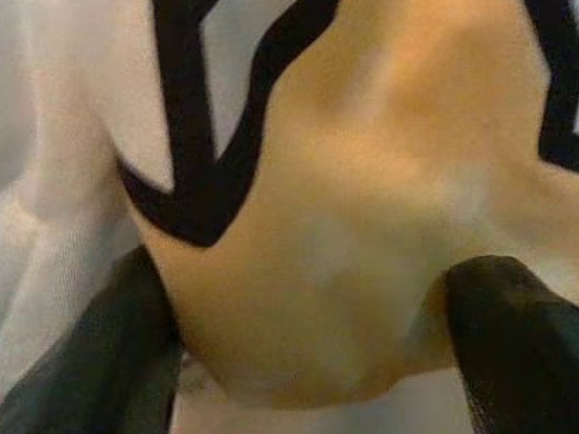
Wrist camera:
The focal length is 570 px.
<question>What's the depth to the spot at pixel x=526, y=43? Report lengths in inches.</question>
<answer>about 3.4 inches</answer>
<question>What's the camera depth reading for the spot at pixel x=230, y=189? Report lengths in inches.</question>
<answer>about 2.9 inches</answer>
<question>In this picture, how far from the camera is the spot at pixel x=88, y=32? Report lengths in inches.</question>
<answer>about 2.8 inches</answer>
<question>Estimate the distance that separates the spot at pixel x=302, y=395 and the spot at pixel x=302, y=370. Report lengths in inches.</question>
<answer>about 0.2 inches</answer>
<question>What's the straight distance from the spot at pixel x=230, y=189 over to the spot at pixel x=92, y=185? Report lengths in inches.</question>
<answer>about 0.9 inches</answer>
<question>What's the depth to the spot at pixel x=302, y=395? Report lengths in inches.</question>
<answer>about 3.6 inches</answer>
